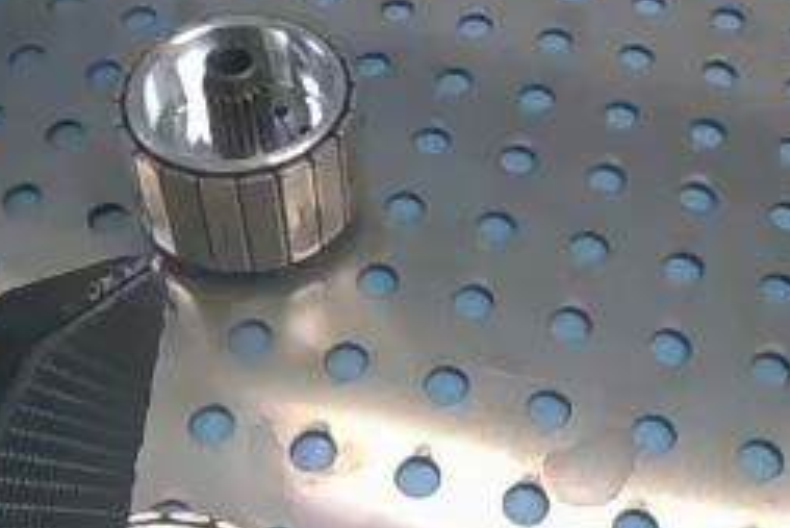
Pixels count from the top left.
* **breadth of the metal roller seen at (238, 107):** 3 centimetres
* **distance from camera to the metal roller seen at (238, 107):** 19 centimetres
